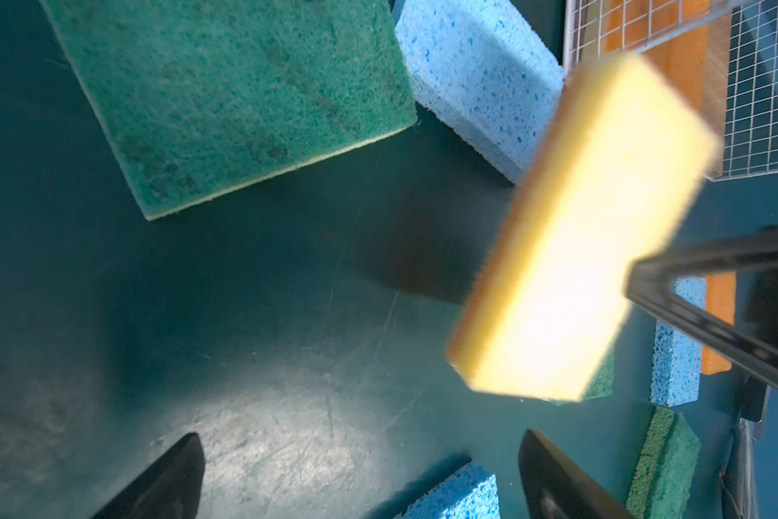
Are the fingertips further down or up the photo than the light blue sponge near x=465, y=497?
In the photo, the fingertips appear further up.
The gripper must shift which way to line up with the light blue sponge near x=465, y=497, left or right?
Right, no doubt.
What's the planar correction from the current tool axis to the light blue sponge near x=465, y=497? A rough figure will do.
Move 5 cm right and 10 cm down.
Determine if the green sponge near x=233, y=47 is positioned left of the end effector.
yes
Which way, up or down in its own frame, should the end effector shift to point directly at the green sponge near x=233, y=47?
Go up.
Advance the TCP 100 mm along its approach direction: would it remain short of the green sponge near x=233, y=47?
no
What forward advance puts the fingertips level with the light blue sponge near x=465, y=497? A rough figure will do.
3 cm ahead.
